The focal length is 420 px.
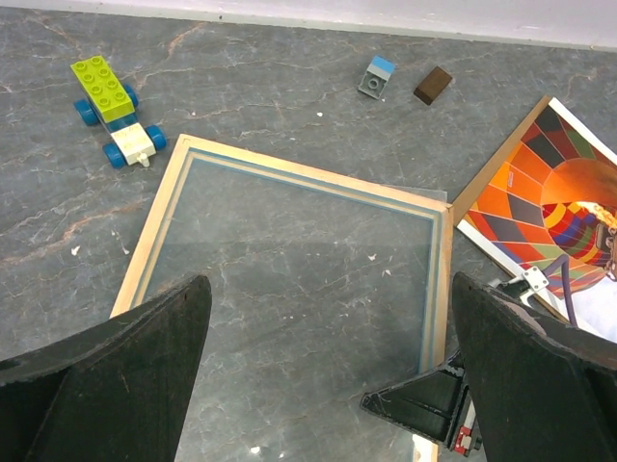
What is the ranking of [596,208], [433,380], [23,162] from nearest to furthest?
[433,380] < [23,162] < [596,208]

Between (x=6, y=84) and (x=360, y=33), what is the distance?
45.3 cm

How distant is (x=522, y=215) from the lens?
53.9 cm

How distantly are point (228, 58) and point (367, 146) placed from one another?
0.713 ft

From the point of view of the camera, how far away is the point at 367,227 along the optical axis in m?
0.497

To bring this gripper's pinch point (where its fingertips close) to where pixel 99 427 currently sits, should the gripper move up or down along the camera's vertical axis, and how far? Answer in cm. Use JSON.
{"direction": "down", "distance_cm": 1.8}

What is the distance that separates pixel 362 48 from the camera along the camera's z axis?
0.602 m

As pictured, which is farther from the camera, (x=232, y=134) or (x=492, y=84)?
(x=492, y=84)

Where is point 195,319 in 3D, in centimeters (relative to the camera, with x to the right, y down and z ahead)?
(-3.5, 2.8, 13.4)

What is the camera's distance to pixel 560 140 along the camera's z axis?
23.69 inches

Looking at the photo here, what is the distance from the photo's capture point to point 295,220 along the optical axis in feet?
1.591

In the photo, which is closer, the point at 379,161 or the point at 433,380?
the point at 433,380

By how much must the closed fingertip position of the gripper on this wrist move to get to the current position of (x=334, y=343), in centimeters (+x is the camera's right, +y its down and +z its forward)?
(2.0, 10.0, 29.3)

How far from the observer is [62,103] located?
491mm

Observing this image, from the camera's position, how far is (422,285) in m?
0.482

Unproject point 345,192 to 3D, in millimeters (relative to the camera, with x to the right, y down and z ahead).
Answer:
(46, -46, 507)

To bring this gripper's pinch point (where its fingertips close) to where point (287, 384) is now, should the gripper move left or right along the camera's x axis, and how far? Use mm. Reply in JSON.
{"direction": "left", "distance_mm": 28}

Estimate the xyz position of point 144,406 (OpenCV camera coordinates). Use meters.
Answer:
(-0.038, 0.041, 0.098)

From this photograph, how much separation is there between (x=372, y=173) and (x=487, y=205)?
0.521ft

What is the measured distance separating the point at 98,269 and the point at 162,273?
0.199 feet

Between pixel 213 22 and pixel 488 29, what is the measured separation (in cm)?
43.2

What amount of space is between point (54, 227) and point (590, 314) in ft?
2.059

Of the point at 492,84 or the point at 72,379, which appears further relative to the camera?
the point at 492,84

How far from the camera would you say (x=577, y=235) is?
0.544m

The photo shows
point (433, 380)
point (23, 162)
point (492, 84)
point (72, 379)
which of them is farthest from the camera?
point (492, 84)

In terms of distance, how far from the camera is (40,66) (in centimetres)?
50.4

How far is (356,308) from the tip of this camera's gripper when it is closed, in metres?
0.321
